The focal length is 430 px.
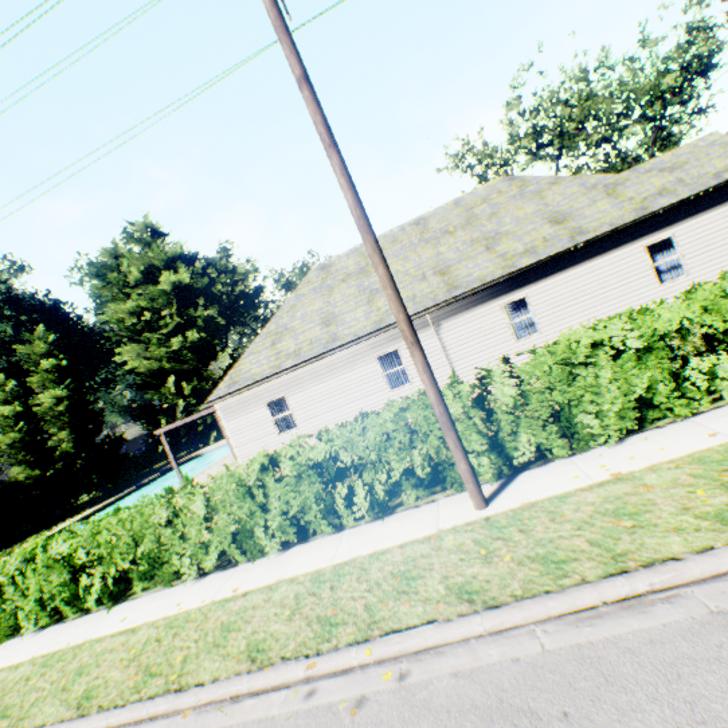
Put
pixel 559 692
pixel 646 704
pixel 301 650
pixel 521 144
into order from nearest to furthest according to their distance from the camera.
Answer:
pixel 646 704, pixel 559 692, pixel 301 650, pixel 521 144

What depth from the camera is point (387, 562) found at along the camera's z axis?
6056mm

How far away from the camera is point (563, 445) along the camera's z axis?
7.14 m

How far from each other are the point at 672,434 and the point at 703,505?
2067mm

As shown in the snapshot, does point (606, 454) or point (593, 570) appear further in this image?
point (606, 454)

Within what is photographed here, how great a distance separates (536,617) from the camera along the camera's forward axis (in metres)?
4.11

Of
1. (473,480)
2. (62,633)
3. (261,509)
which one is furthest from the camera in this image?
(62,633)

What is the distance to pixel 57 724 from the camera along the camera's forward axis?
5405 millimetres

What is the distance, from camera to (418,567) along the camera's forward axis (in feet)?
18.4

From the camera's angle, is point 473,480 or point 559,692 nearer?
point 559,692

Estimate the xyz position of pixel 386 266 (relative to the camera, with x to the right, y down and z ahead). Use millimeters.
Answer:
(319, -1438, 6331)

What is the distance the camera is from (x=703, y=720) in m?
2.79

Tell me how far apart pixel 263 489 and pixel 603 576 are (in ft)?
18.8

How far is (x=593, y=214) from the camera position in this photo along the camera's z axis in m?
15.6

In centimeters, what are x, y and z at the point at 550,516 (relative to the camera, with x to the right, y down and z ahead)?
(236, 193, 554)

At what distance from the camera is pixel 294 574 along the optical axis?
6.87m

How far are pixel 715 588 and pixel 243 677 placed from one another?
4737 mm

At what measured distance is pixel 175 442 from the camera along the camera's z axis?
152 feet

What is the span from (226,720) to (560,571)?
3783 millimetres

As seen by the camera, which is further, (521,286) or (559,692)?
(521,286)

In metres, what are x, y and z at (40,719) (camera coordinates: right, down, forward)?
(-4.31, 4.73, 5.68)

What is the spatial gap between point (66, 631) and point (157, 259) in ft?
137

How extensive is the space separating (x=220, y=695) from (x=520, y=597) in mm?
3466
